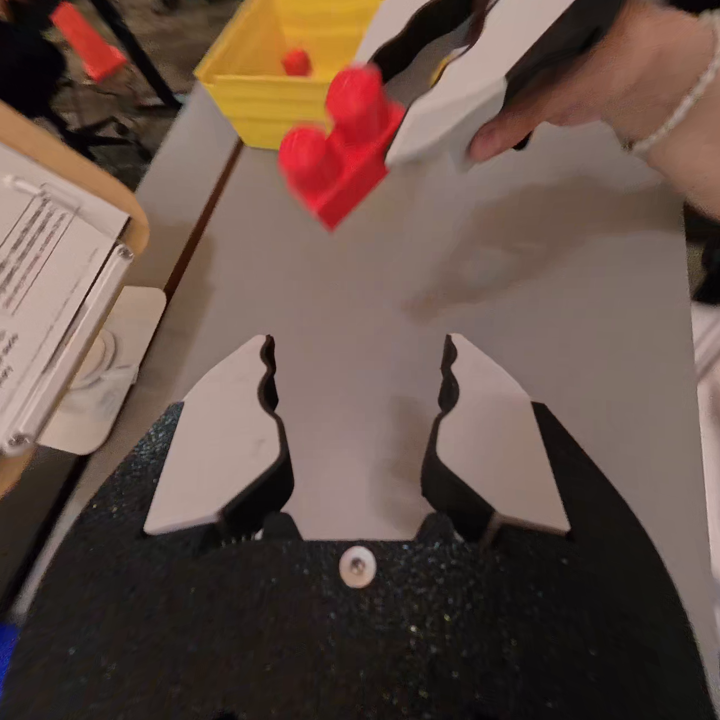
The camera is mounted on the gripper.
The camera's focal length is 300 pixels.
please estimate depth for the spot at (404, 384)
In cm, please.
Looks like 31cm.
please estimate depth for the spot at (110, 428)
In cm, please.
Looks like 36cm.
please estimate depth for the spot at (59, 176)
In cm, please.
Looks like 29cm.
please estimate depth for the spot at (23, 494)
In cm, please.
Looks like 35cm.
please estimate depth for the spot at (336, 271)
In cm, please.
Looks like 38cm.
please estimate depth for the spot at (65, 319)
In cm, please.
Looks like 28cm.
